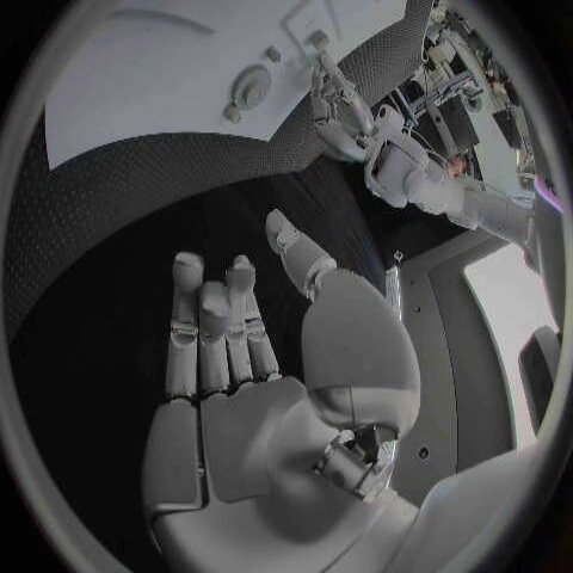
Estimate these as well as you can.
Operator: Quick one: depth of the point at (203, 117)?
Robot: 6.2 inches
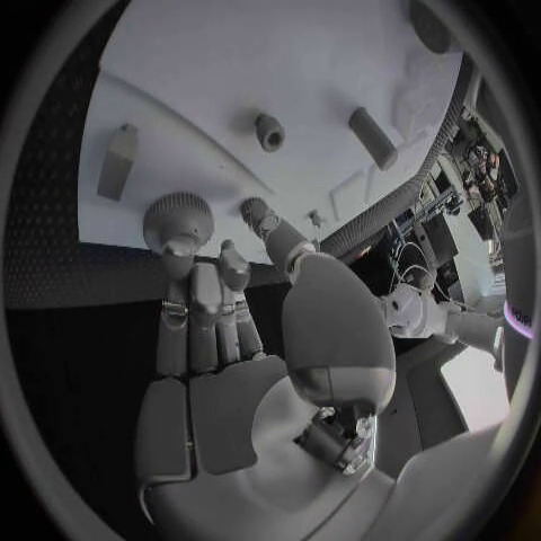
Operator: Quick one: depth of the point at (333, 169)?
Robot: 5.2 inches
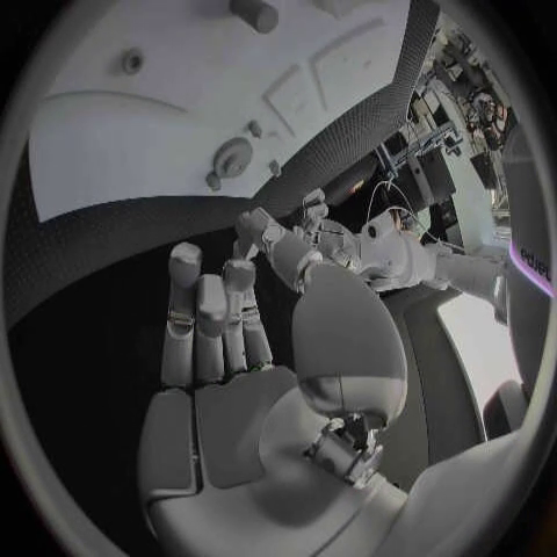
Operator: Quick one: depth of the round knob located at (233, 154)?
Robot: 7.1 inches
